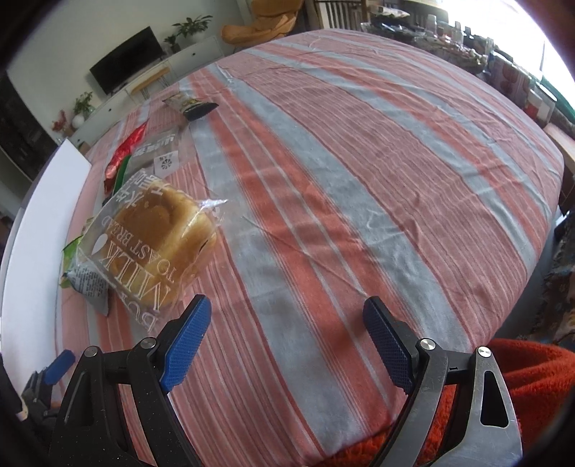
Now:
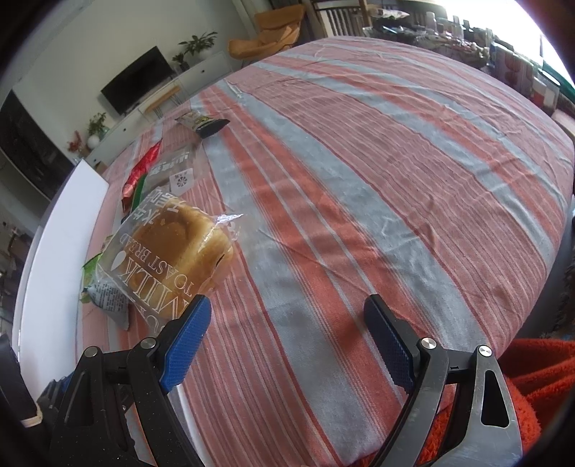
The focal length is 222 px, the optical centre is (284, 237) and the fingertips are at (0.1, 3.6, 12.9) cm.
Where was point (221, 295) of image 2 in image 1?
[203, 282]
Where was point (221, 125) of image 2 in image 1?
[209, 109]
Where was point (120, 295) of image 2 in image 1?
[100, 280]
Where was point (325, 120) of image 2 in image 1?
[315, 110]
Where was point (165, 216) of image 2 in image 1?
[148, 198]
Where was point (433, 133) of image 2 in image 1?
[423, 132]
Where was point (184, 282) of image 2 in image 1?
[166, 268]
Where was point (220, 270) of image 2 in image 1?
[203, 256]
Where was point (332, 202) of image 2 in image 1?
[318, 192]
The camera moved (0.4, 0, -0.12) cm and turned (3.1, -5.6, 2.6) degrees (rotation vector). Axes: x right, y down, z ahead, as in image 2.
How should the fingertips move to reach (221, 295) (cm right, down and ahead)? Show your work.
In image 1: (203, 282)
Lens distortion: small
Corrected for the turn = (203, 282) rotated by (-3.1, 5.6, -2.6) degrees = (228, 296)
Shift in x = 228 - 221 = 7 px, too small to triangulate
Depth ~ 15.0 cm
Right of the camera ~ -4.5 cm
Down from the camera ~ 4.2 cm
From the fingertips = (right, down, depth) - fingertips = (-4.5, 4.2, 15.0) - (0.1, 3.6, 12.9) = (-4.6, 0.6, 2.1) cm
Between the fingers? no
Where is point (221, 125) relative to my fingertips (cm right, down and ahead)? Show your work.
In image 1: (209, 109)
Lens distortion: too large to triangulate
Depth ~ 25.9 cm
Right of the camera ~ -8.4 cm
Down from the camera ~ -14.8 cm
From the fingertips = (right, down, depth) - fingertips = (-8.4, -14.8, 25.9) - (0.1, 3.6, 12.9) = (-8.5, -18.4, 13.0) cm
Between the fingers? no
